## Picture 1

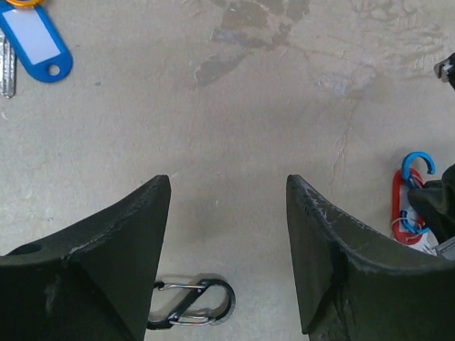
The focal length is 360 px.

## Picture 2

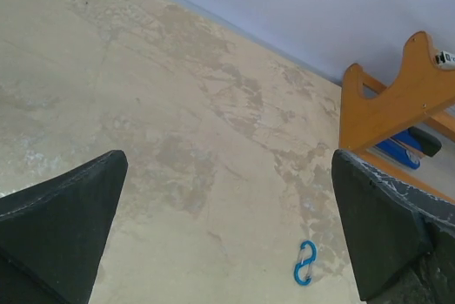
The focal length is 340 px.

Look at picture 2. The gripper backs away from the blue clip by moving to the left.
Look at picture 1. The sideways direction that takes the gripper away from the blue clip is left.
